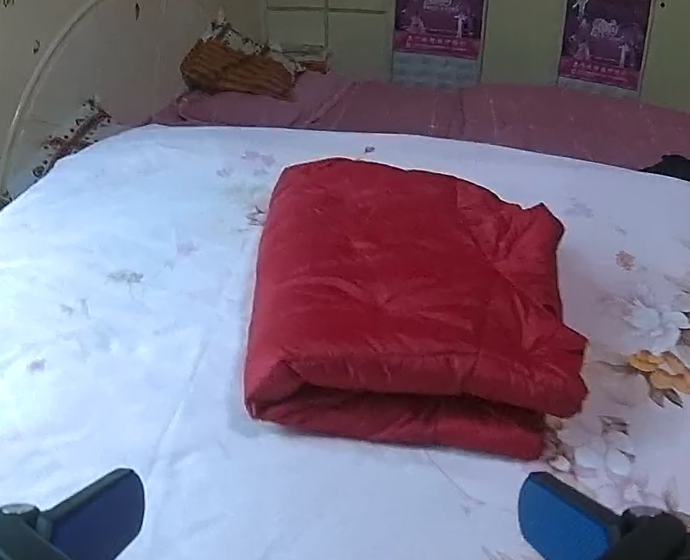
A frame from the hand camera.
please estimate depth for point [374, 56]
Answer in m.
2.476 meters
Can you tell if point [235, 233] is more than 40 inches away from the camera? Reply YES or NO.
NO
